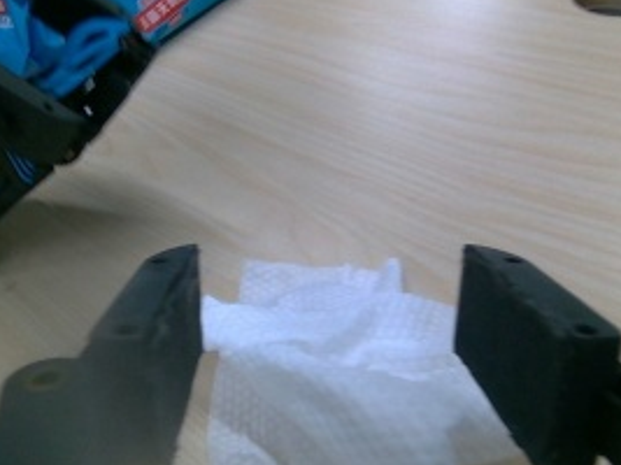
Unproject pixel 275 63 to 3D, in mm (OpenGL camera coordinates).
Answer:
(-23, 108, -328)

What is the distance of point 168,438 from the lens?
0.241 feet

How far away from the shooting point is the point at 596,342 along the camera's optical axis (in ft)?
0.23

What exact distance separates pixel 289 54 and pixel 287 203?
0.14 m

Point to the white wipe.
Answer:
[340,401]

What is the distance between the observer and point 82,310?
0.21 m

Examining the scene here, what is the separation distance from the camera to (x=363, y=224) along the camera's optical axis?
0.23 m

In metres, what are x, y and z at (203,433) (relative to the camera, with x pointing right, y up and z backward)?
(-0.037, -0.069, -0.168)

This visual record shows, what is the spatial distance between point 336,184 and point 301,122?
5.7 cm

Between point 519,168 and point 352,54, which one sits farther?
point 352,54

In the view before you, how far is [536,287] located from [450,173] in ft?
0.54

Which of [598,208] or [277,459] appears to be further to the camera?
[598,208]

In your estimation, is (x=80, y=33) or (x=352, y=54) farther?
(x=352, y=54)

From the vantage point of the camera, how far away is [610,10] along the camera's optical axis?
0.33 metres

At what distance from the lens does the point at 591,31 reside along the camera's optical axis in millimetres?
311

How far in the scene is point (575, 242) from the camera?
20.7 centimetres

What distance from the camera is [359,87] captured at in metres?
0.30

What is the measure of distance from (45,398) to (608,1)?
0.40 metres
